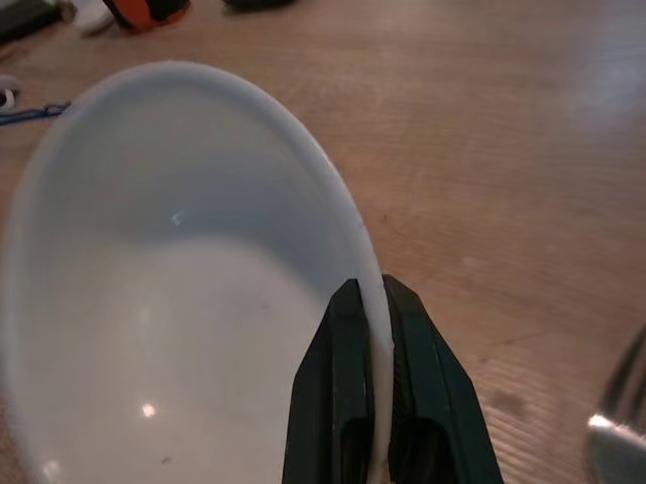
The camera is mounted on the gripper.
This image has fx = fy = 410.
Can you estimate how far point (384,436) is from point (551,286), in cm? Best guess: 12.0 cm.
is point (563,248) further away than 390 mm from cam No.
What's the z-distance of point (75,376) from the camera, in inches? Its depth is about 5.6 in.
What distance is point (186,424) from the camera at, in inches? Depth: 5.3 in.
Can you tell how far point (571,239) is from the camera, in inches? Estimated at 6.7 in.
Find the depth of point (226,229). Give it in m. 0.137 m.
